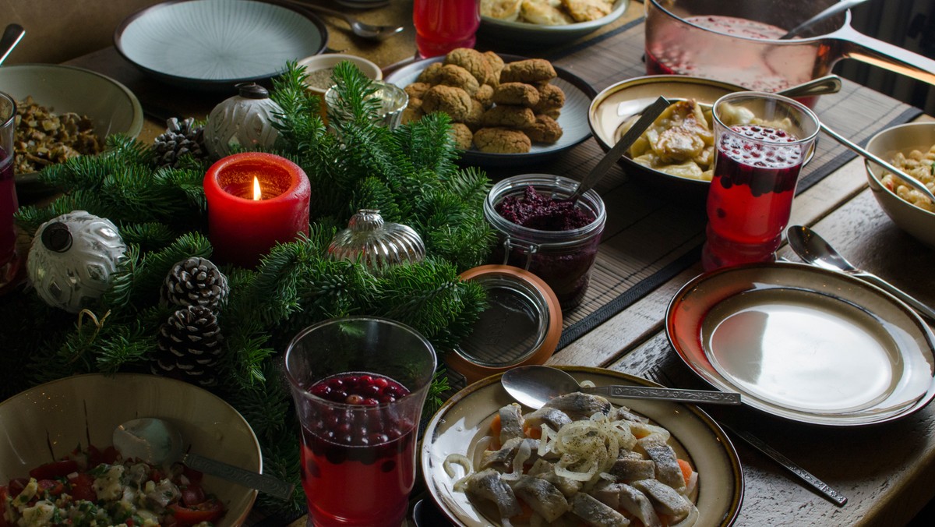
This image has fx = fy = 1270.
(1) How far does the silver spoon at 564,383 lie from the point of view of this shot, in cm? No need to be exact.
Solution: 101 cm
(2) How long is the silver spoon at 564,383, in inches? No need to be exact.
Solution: 7 in
